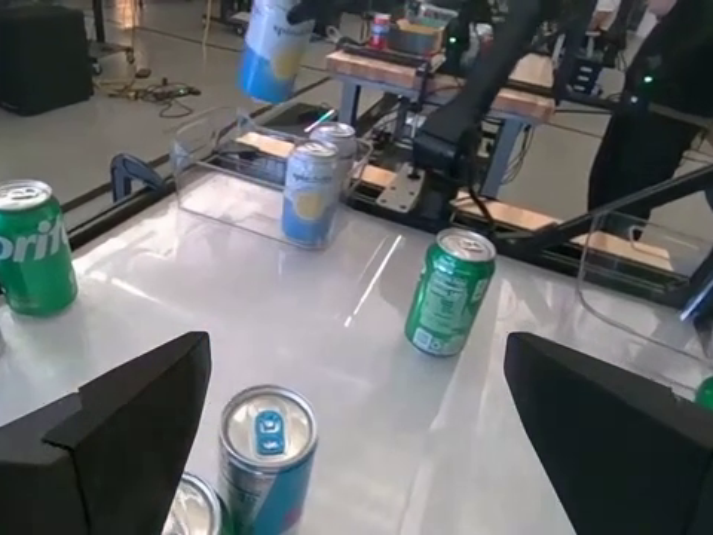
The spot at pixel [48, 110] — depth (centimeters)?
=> 329.0
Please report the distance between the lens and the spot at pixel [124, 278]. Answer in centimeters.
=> 52.7
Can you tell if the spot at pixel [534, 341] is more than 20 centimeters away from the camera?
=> Nope.
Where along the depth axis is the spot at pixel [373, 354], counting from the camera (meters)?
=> 0.495
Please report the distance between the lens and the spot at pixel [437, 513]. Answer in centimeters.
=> 36.4
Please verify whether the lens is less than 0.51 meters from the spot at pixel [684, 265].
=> Nope.
